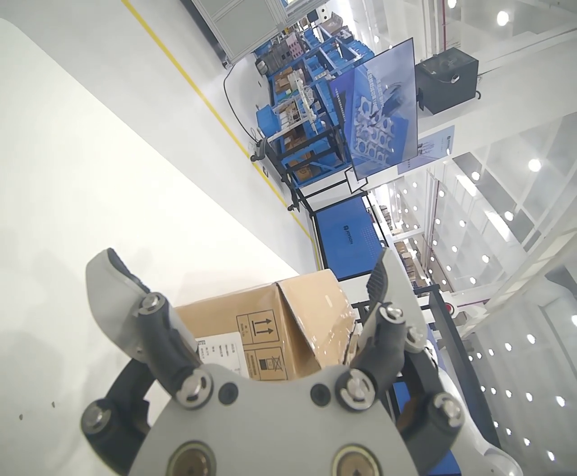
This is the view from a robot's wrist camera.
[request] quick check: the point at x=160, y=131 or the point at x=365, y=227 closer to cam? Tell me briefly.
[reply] Closer: the point at x=160, y=131
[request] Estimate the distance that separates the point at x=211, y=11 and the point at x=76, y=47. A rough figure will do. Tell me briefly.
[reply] Best guess: 2.1 m.
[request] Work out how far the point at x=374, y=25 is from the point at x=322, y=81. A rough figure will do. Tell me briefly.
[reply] Approximately 3.8 m.
